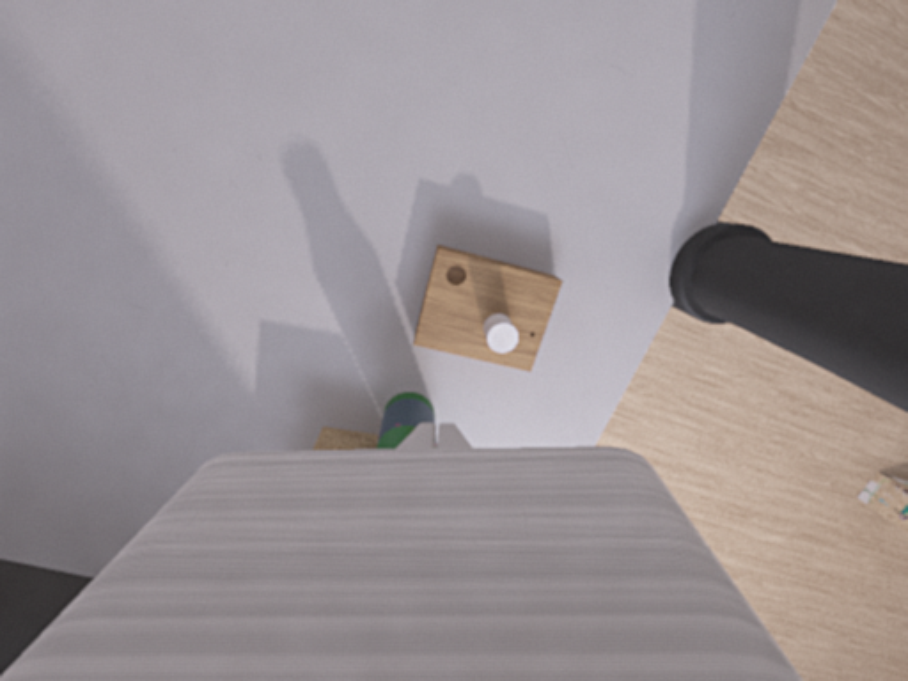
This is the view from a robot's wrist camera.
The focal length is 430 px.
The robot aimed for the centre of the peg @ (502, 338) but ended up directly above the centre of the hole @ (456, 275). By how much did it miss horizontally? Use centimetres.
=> 5.9 cm
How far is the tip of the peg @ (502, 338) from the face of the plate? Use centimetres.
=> 2.8 cm
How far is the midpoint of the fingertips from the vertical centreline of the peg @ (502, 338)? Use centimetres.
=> 6.9 cm
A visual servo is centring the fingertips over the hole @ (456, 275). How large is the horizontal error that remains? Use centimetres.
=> 2.2 cm
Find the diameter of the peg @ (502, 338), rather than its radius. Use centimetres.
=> 2.5 cm
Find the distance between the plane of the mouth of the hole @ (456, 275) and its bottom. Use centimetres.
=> 0.9 cm
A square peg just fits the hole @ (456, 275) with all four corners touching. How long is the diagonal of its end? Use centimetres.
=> 1.7 cm
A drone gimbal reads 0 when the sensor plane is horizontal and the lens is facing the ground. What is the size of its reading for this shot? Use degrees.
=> 20 deg
